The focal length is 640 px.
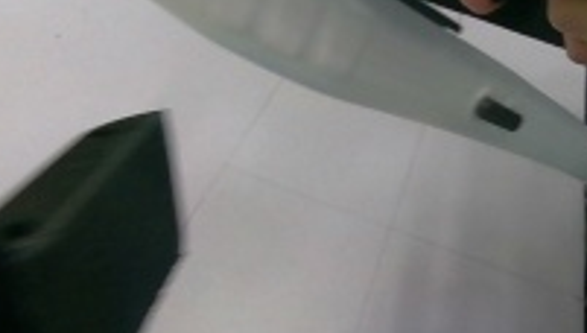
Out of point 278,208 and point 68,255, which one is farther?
point 278,208

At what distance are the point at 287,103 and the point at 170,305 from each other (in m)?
0.16

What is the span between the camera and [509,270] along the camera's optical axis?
320 mm

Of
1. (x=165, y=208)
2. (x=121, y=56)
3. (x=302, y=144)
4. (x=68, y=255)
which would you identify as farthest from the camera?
(x=121, y=56)

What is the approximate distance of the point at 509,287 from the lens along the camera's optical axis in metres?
0.31

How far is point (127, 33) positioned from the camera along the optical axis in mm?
411

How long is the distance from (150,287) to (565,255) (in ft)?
0.96

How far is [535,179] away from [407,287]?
13.4 centimetres

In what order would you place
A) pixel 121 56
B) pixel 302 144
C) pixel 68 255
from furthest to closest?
pixel 121 56 > pixel 302 144 > pixel 68 255

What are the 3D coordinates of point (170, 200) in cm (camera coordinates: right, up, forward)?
(-1.9, -0.6, 10.5)

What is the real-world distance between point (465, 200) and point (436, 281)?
6.6cm

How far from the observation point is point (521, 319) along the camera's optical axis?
0.30 m

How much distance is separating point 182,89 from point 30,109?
0.259 feet

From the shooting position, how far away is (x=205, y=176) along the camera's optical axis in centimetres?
33.3

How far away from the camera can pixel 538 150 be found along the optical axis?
0.12 meters

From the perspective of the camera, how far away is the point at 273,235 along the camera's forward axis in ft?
1.02

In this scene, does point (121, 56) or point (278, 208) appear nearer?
point (278, 208)

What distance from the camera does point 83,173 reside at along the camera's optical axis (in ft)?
0.29

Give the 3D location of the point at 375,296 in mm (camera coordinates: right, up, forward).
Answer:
(39, -61, 294)

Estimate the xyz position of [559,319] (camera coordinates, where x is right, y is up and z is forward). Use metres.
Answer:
(0.134, -0.077, 0.301)

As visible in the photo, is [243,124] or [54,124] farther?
[243,124]

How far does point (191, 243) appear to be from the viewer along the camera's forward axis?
30.1 cm

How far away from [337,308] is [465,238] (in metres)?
0.09
